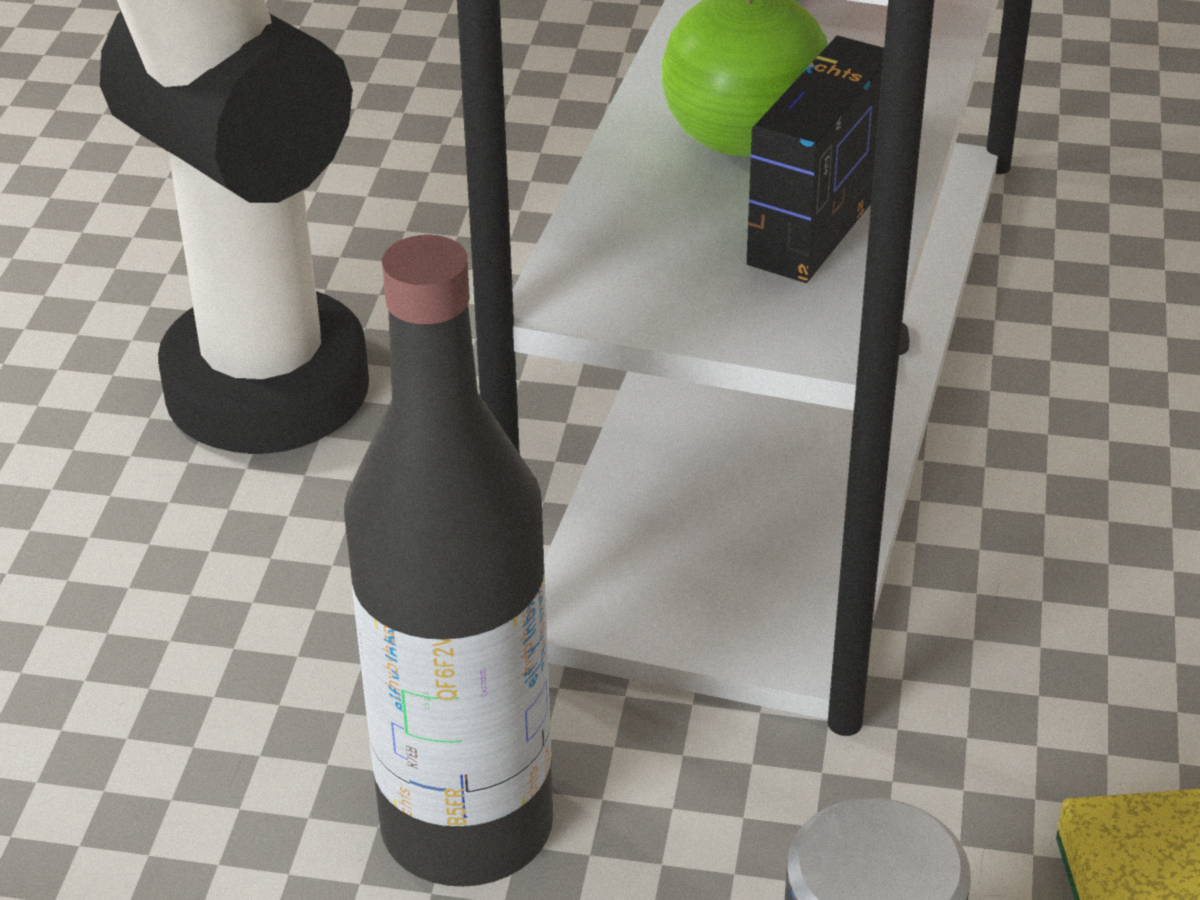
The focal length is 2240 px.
Query: camera to the spot at pixel [1026, 359] longer than camera to the spot at pixel [639, 645]?
A) No B) Yes
Result: B
Query: camera to the spot at pixel [894, 505] longer than camera to the spot at pixel [473, 881]?
A) No B) Yes
Result: B
Query: camera to the box at [814, 161] longer than camera to the spot at pixel [675, 393]?
A) No B) Yes
Result: A
Query: camera to the spot at pixel [138, 719] longer than camera to the bottle at [449, 596]?
A) No B) Yes
Result: B
Query: Can you measure the bottle at [449, 596] to the box at [814, 161]?
A) 9 inches B) 15 inches
Result: A
Query: Estimate the true distance between the spot at pixel [473, 881] and the spot at pixel [1026, 359].
A) 85 inches B) 18 inches C) 186 inches D) 39 inches
Result: B
Query: Tell me the distance from the camera to the spot at pixel [725, 256].
A) 9 inches B) 38 inches C) 19 inches D) 75 inches
Result: B
